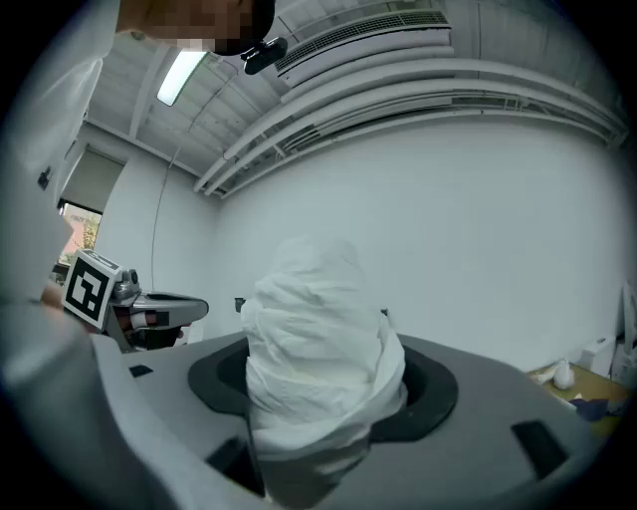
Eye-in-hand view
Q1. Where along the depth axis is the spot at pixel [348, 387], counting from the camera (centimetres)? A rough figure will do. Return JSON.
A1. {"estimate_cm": 6}

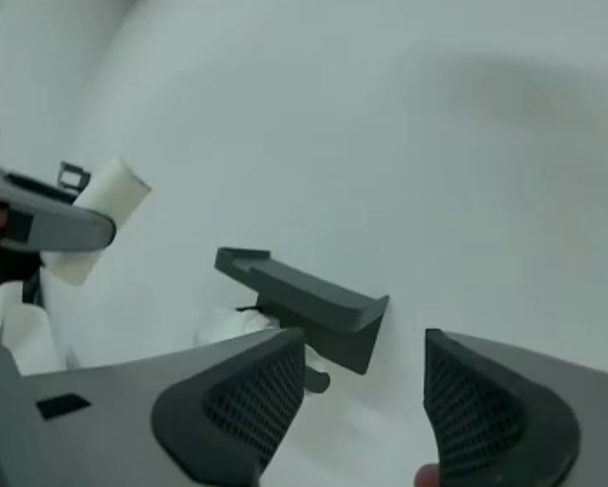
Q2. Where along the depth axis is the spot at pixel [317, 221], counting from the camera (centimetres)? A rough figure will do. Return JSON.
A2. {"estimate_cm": 32}

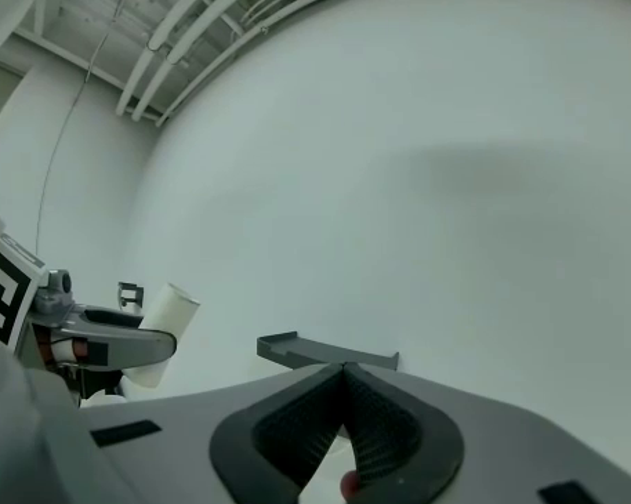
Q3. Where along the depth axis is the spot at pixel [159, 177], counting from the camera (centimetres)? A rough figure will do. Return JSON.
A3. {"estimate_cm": 112}

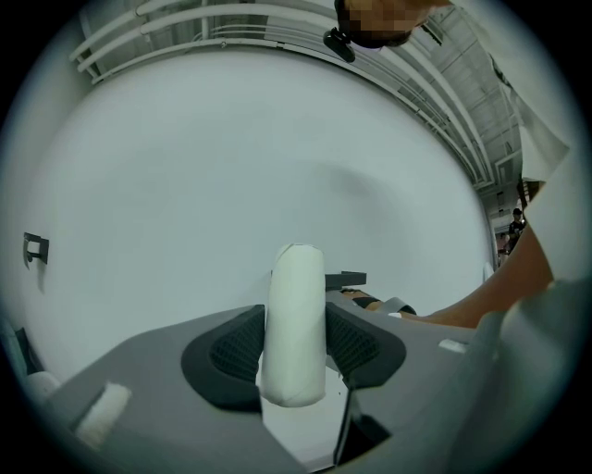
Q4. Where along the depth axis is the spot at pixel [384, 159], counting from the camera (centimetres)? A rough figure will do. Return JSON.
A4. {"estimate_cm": 45}

